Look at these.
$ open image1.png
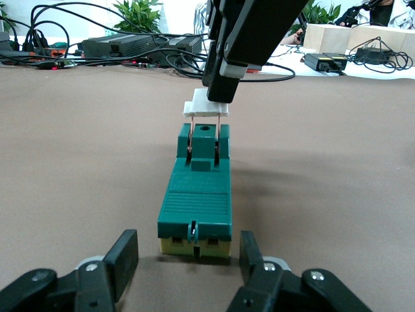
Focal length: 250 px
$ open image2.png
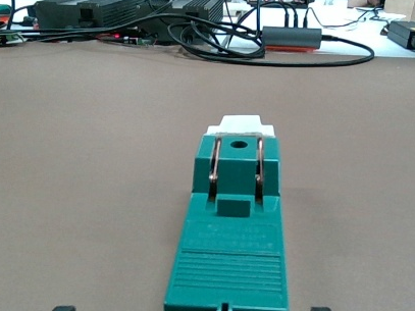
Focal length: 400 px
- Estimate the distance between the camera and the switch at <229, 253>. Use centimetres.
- 15.2cm
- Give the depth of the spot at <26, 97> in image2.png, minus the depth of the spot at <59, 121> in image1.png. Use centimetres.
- 8.4cm
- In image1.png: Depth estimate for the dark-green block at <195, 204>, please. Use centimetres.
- 15.5cm
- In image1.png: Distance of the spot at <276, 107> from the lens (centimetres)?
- 39.6cm
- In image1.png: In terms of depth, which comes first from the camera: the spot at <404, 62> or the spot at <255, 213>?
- The spot at <255, 213>
